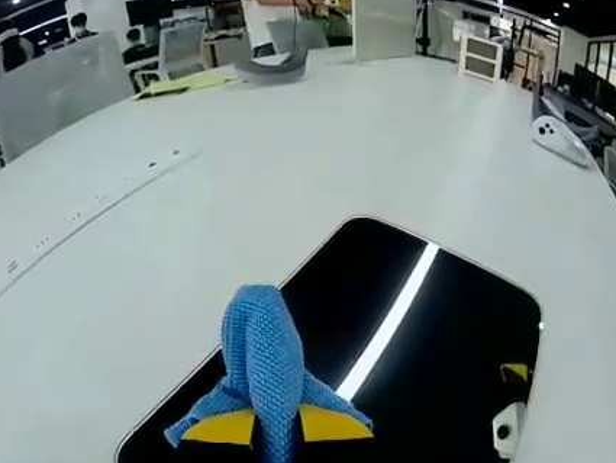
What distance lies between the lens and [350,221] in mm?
230

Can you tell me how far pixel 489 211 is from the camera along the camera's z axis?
0.258 metres

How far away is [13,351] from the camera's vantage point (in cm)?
13.2

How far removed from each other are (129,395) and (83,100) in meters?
0.973

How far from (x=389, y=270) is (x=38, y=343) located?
0.819 feet

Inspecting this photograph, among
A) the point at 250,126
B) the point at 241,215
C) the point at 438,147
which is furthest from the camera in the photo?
the point at 250,126

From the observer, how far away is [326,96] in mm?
538

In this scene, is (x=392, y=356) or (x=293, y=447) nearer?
(x=293, y=447)

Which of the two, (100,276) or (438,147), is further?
(438,147)

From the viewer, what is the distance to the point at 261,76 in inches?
24.39

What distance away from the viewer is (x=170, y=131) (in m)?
0.428

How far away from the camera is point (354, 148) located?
345mm

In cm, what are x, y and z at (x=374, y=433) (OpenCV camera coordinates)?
(3.3, 8.8, 11.4)

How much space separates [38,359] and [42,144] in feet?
2.350

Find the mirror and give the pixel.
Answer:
(423, 356)

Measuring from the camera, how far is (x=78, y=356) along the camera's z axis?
139mm

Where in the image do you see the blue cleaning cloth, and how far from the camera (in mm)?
(268, 401), 94 mm

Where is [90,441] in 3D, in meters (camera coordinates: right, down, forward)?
(-0.110, 0.106, 0.100)

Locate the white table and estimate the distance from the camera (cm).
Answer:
[77, 356], 13.9 cm

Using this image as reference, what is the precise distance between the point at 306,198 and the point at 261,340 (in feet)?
0.545
